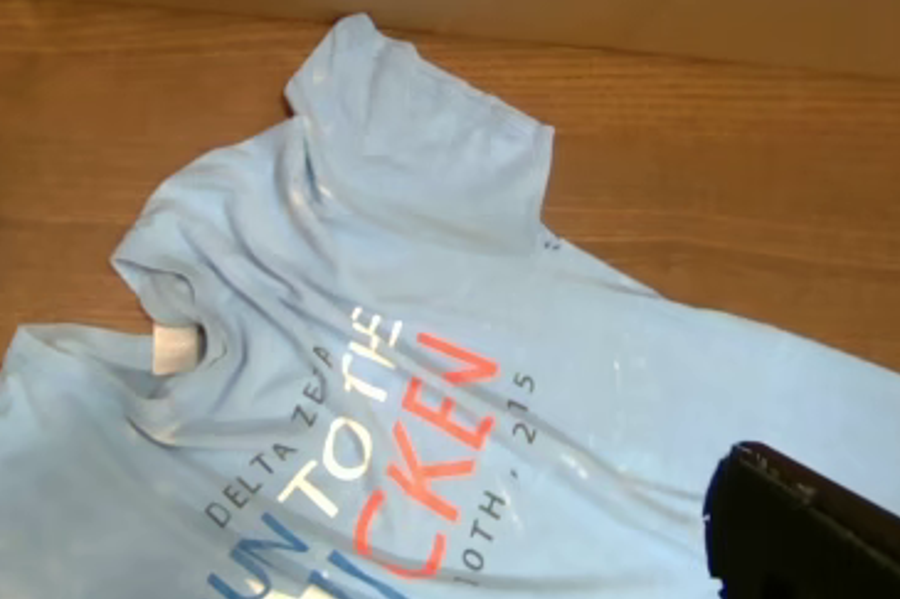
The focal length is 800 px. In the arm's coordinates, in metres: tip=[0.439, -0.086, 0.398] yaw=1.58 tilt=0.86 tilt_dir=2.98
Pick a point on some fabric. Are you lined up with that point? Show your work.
Fabric: pixel (422, 457)
Spot straight below the gripper: (200, 504)
Error right in the picture ≈ 0.134 m
Error up in the picture ≈ 0.029 m
Picture right, in the arm's axes = (cos(yaw), sin(yaw)) = (cos(1.58), sin(1.58)) = (-0.009, 1.000)
Picture up, in the arm's axes = (-sin(yaw), cos(yaw)) = (-1.000, -0.009)
Move = error right × picture right + error up × picture up = 0.134 × (-0.009, 1.000) + 0.029 × (-1.000, -0.009) = (-0.030, 0.134) m
Target = tip + move = (0.439, -0.086) + (-0.030, 0.134) = (0.409, 0.048) m
Distance to move = √((-0.030)² + 0.134²) = 0.137 m
Lined up (within 0.02 m)? 0.137 ≥ 0.02, so no
